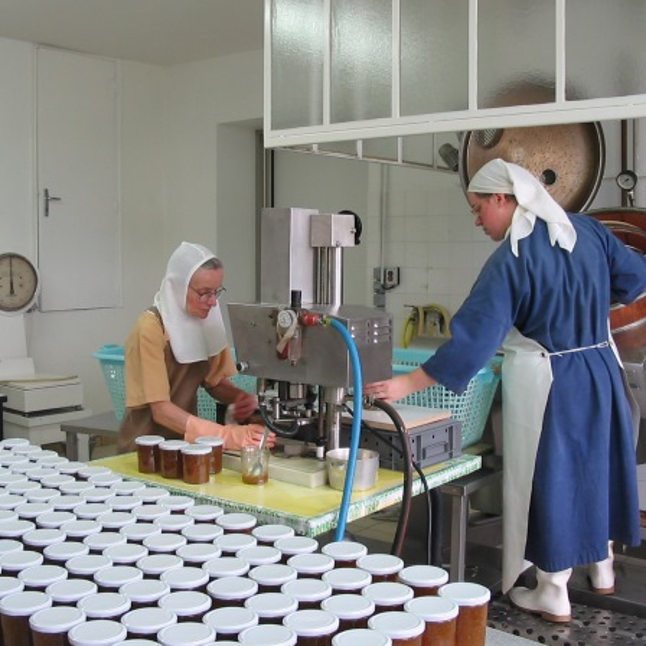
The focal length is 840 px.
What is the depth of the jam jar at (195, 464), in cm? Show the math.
Opposite edges: (196, 443), (196, 484)
Real size ≈ 9.9 cm
Size in pixels = 484 - 443 = 41 px
Depth = focal length · real size / size in pixels = 840 · 9.9 / 41 = 202.8 cm
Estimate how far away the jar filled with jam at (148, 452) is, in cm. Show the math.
Opposite edges: (149, 435), (149, 473)
Real size ≈ 9.6 cm
Size in pixels = 473 - 435 = 38 px
Depth = focal length · real size / size in pixels = 840 · 9.6 / 38 = 212.2 cm
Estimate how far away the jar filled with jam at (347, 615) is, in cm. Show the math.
Opposite edges: (321, 609), (374, 609)
Real size ≈ 7.8 cm
Size in pixels = 374 - 321 = 53 px
Depth = focal length · real size / size in pixels = 840 · 7.8 / 53 = 123.6 cm
